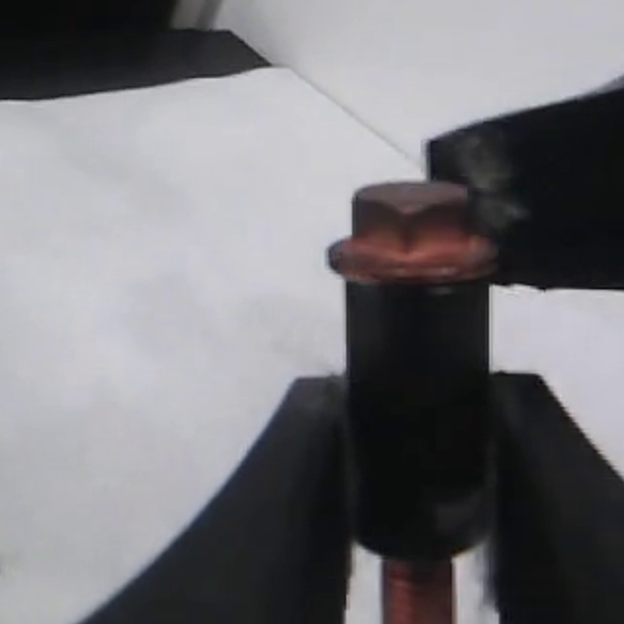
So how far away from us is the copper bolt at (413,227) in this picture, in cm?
Somewhere near 10.7 cm.
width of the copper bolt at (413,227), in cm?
That'd be about 1.5 cm.
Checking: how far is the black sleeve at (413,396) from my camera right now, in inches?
Its depth is about 4.2 in.
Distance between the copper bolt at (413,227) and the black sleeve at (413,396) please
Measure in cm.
1.8 cm
